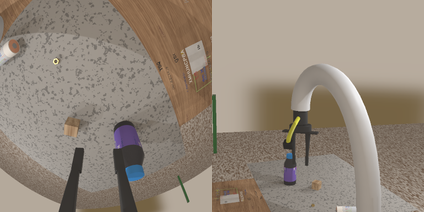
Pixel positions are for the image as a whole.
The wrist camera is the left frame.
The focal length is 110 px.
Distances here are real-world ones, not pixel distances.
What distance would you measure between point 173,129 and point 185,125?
1510 millimetres

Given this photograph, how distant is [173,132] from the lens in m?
0.252

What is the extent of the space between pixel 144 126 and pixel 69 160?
0.231m

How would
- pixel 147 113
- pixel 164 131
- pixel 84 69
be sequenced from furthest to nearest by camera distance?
pixel 164 131 > pixel 147 113 > pixel 84 69

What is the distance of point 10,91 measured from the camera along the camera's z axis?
0.625ft

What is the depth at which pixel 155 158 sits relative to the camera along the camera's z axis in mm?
298

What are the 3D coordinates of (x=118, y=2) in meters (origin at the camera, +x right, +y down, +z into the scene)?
(0.021, -0.169, 0.128)

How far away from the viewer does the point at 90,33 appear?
0.153 meters

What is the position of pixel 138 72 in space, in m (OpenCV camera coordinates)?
(0.057, -0.059, 0.184)

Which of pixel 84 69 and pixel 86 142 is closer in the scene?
pixel 84 69

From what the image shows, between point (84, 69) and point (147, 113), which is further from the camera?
point (147, 113)

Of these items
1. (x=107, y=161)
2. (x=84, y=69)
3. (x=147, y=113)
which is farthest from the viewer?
(x=107, y=161)

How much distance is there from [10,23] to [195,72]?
40.2cm

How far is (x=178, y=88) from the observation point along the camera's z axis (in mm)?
198

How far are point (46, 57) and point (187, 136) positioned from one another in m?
2.019

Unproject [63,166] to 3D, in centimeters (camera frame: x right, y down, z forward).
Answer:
(-13.7, 19.7, 31.0)

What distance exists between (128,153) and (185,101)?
179mm

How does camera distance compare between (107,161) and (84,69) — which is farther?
(107,161)

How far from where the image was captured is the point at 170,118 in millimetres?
231

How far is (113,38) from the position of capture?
158 millimetres

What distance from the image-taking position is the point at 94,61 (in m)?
0.175

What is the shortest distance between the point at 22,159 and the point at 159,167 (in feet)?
8.318

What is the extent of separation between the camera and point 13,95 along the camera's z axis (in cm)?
19.6
